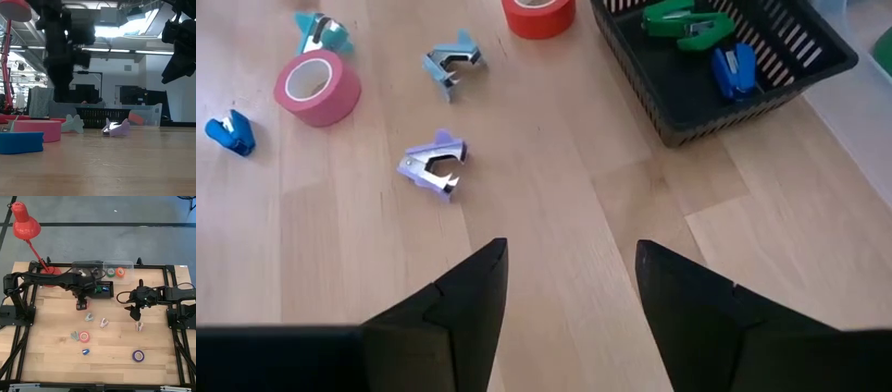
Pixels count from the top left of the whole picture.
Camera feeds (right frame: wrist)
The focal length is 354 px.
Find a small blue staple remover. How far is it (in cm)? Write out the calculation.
Pixel: (231, 130)
Edges: (216, 119), (255, 146)
Apparent size = √((255 - 216)² + (146 - 119)²) = 47 px
Real size ≈ 3.9 cm
Distance from the camera = focal length × real size / apparent size = 354 × 3.9 / 47 = 29.4 cm
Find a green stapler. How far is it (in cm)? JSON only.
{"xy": [686, 22], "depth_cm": 26.7}
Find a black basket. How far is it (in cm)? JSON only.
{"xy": [805, 66], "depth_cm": 22.0}
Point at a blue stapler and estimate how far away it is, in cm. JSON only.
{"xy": [733, 66], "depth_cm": 24.6}
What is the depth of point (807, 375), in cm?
4.7
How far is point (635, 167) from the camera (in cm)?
24.8
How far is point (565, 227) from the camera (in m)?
0.24
